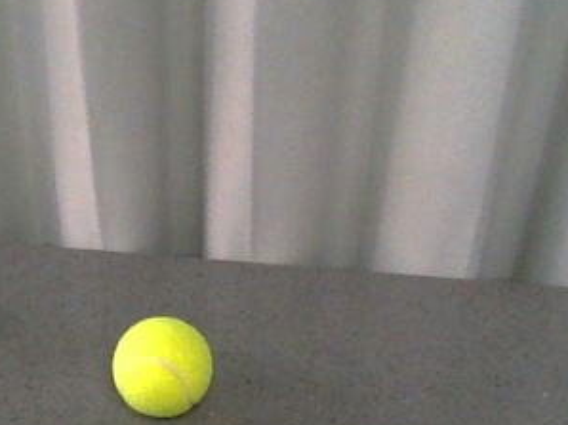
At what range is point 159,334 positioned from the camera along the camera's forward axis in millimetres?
489

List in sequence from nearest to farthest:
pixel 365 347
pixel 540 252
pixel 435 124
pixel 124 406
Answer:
pixel 124 406 → pixel 365 347 → pixel 435 124 → pixel 540 252

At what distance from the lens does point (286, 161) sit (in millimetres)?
667

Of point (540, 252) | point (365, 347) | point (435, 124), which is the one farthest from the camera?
point (540, 252)

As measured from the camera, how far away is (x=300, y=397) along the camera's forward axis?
53.8 cm

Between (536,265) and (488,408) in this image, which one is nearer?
(488,408)

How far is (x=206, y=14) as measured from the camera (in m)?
0.621

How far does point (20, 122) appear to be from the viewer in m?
0.687

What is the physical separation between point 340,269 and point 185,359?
251 mm

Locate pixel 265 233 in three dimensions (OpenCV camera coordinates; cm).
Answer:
(-1.8, 2.0, 70.2)

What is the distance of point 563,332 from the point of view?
64.3cm

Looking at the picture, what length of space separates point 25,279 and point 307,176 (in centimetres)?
26.6

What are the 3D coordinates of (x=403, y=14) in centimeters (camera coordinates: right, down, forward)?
(9.1, -15.4, 61.8)

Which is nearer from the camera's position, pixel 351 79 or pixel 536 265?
pixel 351 79

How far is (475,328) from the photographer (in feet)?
2.096

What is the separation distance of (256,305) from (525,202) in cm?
26.0

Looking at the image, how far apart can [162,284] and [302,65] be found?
22.1 cm

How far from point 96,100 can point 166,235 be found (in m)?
0.157

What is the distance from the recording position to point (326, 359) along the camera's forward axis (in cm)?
58.3

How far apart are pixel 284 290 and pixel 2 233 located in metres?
0.294

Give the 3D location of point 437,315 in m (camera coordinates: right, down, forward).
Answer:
(0.129, 0.088, 0.653)

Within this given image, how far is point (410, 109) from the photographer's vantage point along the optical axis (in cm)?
64.8

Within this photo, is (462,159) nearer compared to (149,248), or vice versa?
(462,159)
